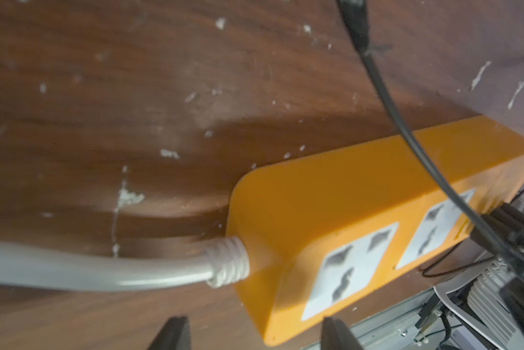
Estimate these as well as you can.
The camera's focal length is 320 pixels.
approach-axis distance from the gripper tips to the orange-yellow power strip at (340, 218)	1.0cm
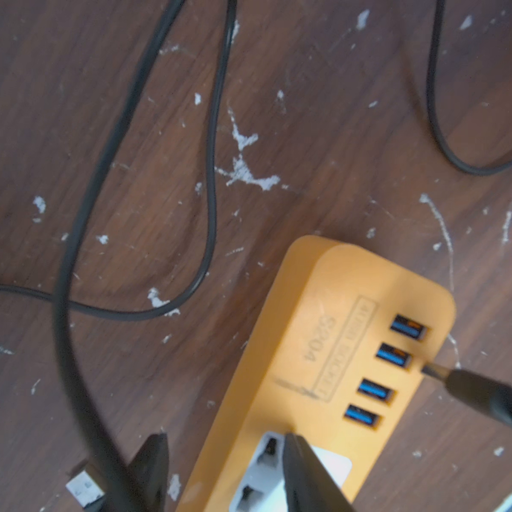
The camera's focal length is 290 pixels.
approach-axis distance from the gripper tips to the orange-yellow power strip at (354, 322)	1.3cm
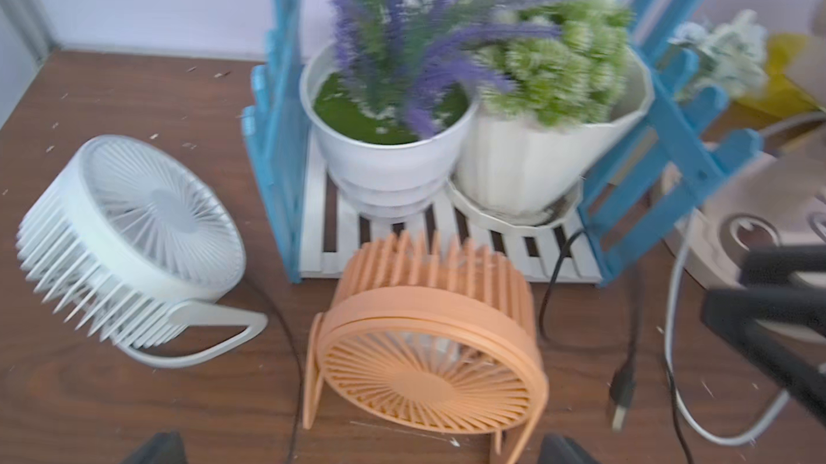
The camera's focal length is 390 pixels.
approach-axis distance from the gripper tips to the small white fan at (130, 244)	13.2cm
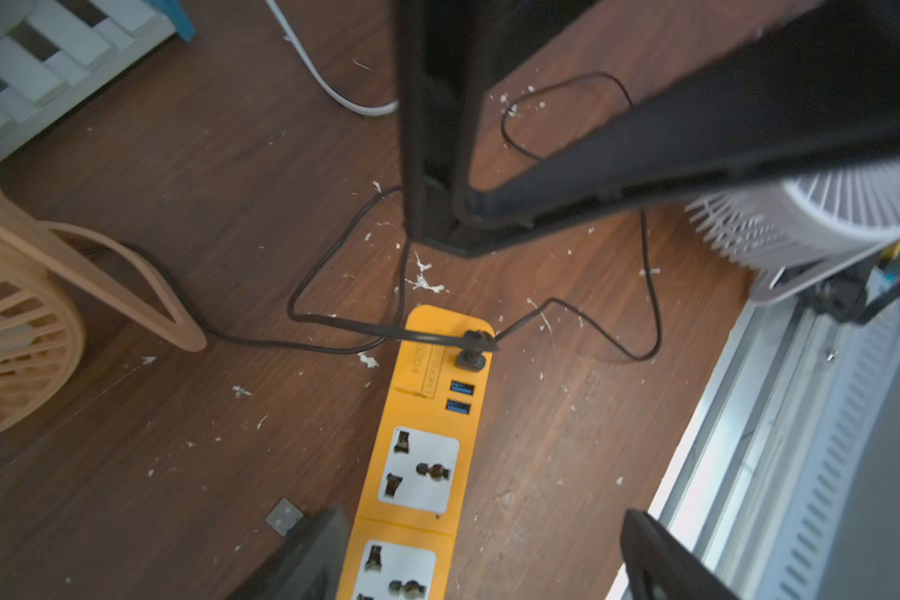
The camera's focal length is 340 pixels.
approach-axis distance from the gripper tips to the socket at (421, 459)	6.2cm
